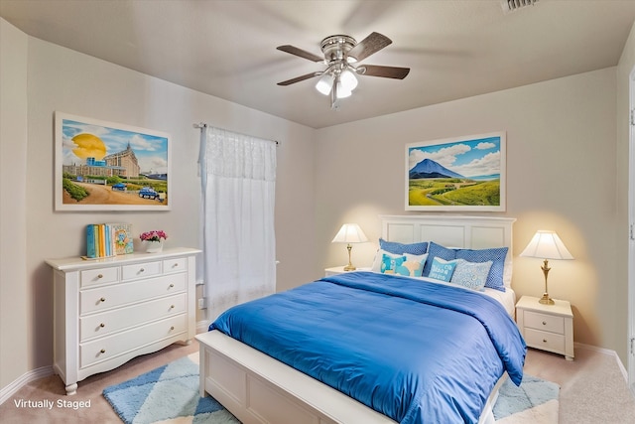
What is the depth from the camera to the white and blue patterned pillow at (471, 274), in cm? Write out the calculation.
Opposite edges: (454, 268), (487, 277)
Actual size across the line of sight ~ 31.2 cm
Size in pixels = sqrt((487 - 454)**2 + (277 - 268)**2) = 34 px
Focal length ~ 320 px
Distance from the camera = focal length * actual size / size in pixels = 320 * 31.2 / 34 = 293.6 cm
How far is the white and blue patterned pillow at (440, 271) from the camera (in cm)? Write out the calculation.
Opposite edges: (444, 259), (438, 280)
Actual size across the line of sight ~ 21.0 cm
Size in pixels = sqrt((444 - 438)**2 + (280 - 259)**2) = 22 px
Distance from the camera = focal length * actual size / size in pixels = 320 * 21.0 / 22 = 305.5 cm
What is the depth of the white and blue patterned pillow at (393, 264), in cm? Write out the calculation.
Opposite edges: (380, 269), (406, 269)
Actual size across the line of sight ~ 27.4 cm
Size in pixels = 406 - 380 = 26 px
Distance from the camera = focal length * actual size / size in pixels = 320 * 27.4 / 26 = 337.2 cm
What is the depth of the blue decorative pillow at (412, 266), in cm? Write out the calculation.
Opposite edges: (397, 269), (423, 269)
Actual size across the line of sight ~ 26.1 cm
Size in pixels = 423 - 397 = 26 px
Distance from the camera = focal length * actual size / size in pixels = 320 * 26.1 / 26 = 321.2 cm
